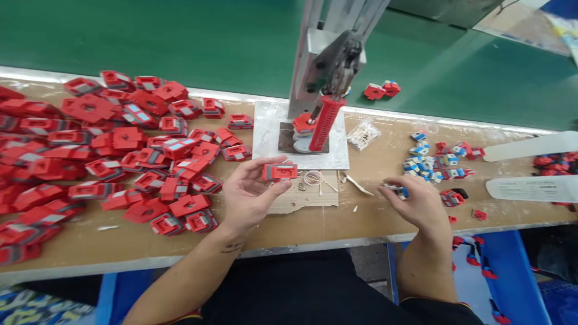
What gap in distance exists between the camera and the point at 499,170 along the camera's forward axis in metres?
0.397

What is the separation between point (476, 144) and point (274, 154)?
1.966ft

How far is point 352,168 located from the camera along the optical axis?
35.4 centimetres

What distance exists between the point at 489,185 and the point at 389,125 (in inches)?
14.31

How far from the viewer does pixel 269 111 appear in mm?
355

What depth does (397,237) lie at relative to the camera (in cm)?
31.9

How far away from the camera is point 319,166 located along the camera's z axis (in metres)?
0.324

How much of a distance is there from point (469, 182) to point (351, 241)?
40.5 cm

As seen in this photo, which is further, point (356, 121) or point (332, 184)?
point (356, 121)

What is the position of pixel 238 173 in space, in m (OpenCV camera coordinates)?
(-0.063, 0.019, 0.219)

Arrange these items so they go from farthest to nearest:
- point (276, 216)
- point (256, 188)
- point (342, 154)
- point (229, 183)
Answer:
1. point (342, 154)
2. point (276, 216)
3. point (256, 188)
4. point (229, 183)

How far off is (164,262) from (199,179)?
0.180 metres

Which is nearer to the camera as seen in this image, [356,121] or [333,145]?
[333,145]

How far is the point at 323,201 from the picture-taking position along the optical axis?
1.037 ft

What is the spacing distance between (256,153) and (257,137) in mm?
46

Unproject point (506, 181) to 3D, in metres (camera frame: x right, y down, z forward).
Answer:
(0.546, 0.061, 0.324)

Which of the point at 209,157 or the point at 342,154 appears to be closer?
the point at 209,157

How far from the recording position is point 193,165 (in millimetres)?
272

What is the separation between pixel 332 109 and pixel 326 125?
0.89 inches

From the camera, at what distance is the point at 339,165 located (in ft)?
1.075

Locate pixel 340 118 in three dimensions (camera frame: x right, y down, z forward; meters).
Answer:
(0.120, -0.136, 0.365)

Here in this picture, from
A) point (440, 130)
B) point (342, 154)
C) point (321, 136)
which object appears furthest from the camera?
point (440, 130)

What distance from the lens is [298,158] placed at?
32.6 centimetres
